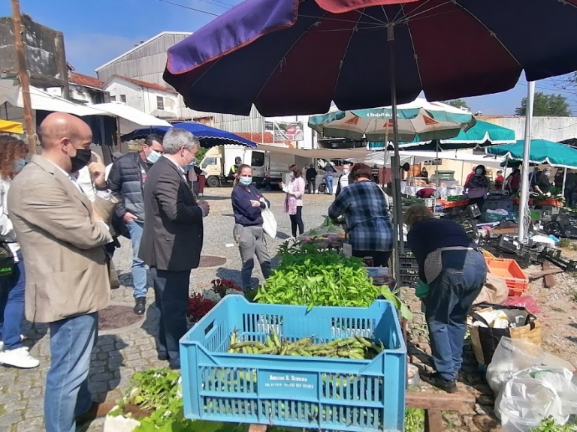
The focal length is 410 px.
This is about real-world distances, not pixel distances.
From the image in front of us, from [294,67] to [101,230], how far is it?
2.05m

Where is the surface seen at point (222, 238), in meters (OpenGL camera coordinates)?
(-1.58, -0.53, -9.92)

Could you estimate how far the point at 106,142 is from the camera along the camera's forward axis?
11.6 m

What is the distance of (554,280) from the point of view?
649 cm

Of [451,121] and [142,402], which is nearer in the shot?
[142,402]

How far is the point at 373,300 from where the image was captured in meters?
2.45

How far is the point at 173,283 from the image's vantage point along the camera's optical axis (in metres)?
3.56

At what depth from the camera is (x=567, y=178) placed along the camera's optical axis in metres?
17.3

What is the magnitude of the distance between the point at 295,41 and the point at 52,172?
1901 millimetres

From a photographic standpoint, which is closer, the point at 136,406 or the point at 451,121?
the point at 136,406

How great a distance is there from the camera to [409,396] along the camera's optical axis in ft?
7.09

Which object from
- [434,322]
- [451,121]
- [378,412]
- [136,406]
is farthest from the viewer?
[451,121]

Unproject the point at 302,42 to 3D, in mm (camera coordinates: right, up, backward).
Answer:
(113, 1367, -3215)

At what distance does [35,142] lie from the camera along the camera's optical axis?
9.16 meters

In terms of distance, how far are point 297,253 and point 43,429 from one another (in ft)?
7.23

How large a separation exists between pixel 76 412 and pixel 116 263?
479 cm

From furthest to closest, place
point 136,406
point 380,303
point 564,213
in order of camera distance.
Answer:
point 564,213 > point 136,406 > point 380,303

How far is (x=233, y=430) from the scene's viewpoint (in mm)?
2318

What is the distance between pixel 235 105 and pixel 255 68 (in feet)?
1.56

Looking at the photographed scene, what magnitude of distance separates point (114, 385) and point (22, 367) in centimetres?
92

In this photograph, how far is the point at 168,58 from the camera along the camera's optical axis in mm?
2250

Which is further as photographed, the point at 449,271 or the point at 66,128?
the point at 449,271

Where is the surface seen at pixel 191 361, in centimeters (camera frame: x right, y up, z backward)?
(-41, -63, -179)
